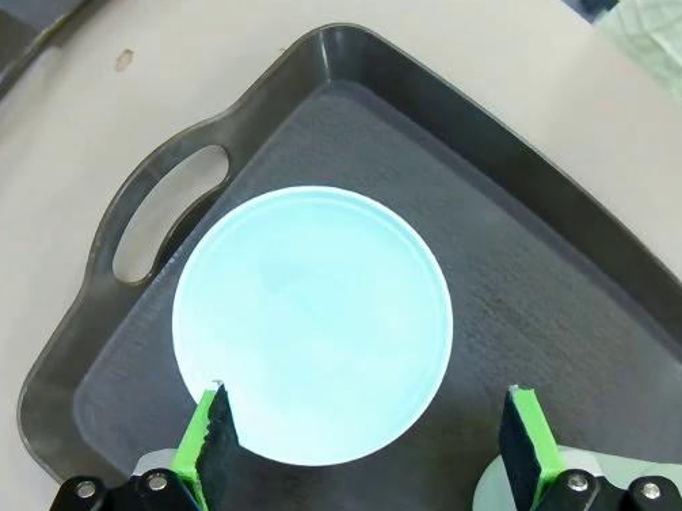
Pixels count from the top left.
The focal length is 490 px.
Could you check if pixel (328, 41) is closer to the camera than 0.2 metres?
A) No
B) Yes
A
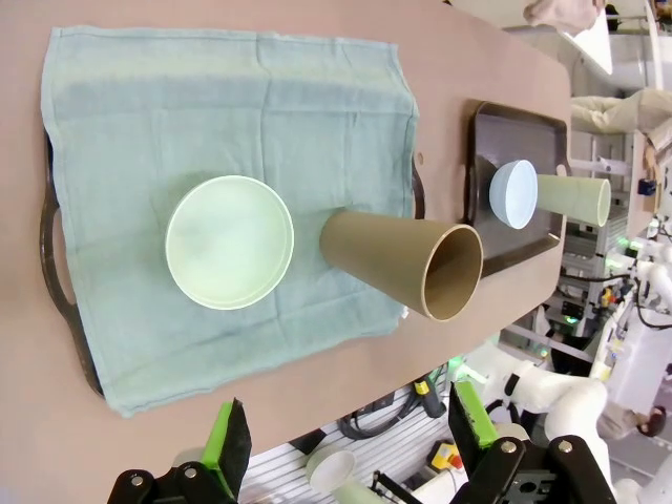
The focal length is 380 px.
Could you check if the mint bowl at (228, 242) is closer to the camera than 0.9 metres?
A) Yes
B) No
A
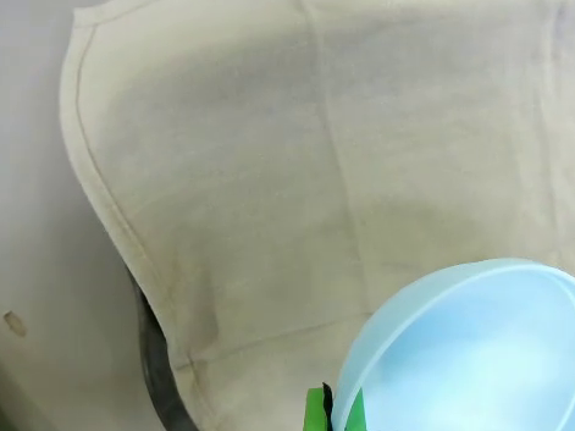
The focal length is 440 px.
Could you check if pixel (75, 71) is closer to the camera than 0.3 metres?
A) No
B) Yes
B
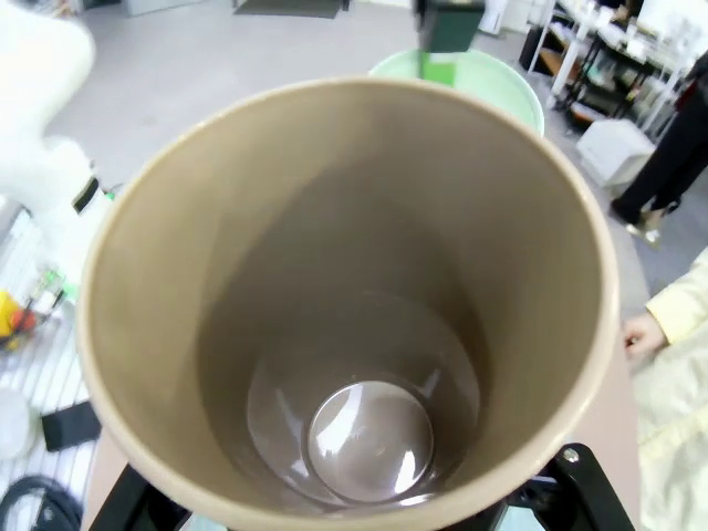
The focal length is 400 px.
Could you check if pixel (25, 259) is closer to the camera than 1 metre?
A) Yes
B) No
A
